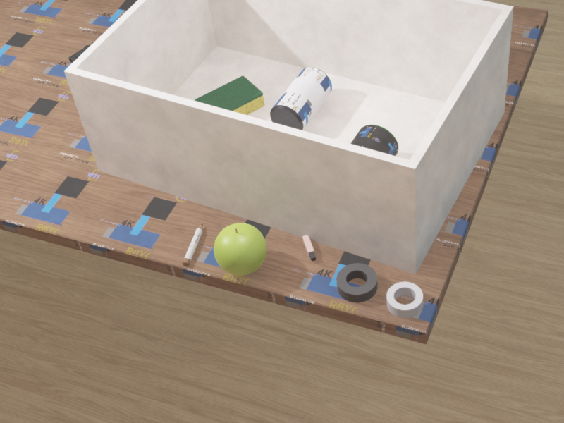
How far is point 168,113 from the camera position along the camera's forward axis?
1416mm

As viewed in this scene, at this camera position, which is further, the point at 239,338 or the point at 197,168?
the point at 239,338

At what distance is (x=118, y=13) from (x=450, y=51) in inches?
30.05

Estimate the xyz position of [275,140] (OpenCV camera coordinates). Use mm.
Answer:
(-10, -102, 1337)

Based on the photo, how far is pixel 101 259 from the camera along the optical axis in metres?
2.637

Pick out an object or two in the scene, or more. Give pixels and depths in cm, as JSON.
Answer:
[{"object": "pen", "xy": [192, 246], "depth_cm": 146.7}, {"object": "plug", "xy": [309, 247], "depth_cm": 143.7}]

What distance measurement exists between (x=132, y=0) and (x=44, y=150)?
0.480 metres

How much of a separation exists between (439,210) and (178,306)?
1.221 m

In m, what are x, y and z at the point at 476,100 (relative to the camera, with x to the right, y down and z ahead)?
(0.301, -0.171, 1.427)

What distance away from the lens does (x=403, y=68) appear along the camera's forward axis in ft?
5.406

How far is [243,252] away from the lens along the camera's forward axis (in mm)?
1377

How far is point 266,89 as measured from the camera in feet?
5.691

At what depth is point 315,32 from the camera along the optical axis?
169.1 centimetres

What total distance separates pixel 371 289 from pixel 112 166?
1.723 ft

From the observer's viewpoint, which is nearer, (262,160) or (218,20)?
(262,160)

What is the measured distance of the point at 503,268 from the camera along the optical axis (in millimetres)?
2458

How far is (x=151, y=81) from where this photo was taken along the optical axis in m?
1.675

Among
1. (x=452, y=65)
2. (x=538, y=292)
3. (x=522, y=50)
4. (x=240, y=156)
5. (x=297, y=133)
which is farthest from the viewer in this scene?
(x=538, y=292)
